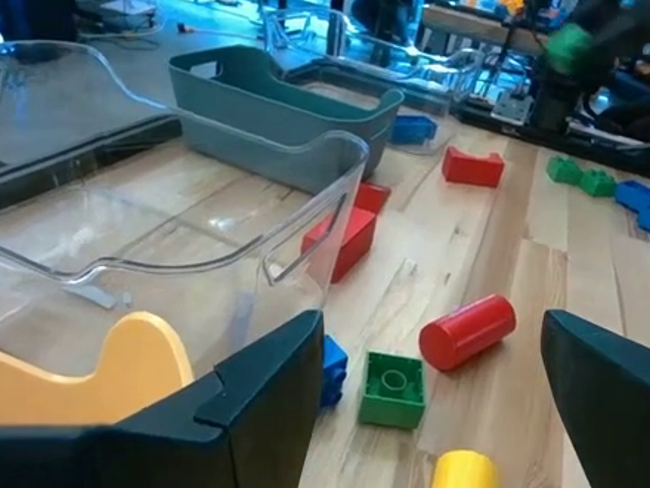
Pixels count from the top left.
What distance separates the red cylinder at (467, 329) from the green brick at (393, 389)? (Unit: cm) 6.5
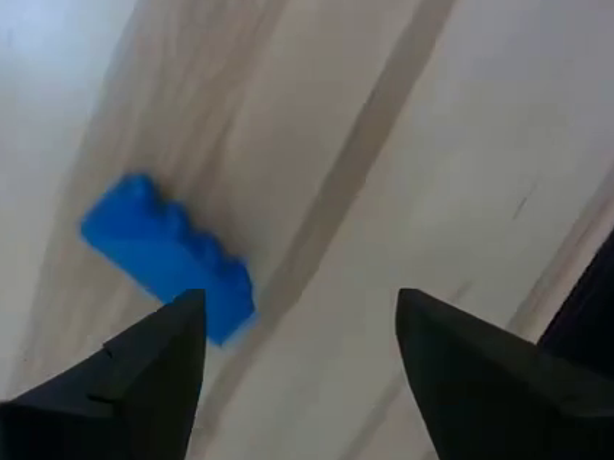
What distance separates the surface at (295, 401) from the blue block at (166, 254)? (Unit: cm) 10.9
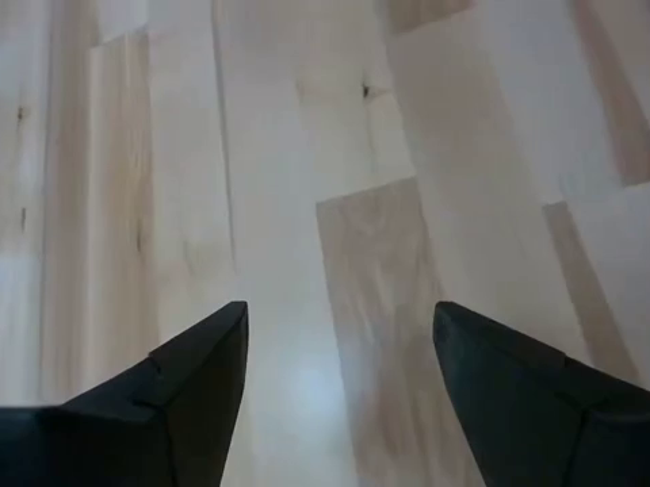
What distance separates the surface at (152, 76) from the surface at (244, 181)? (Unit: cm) 9.9
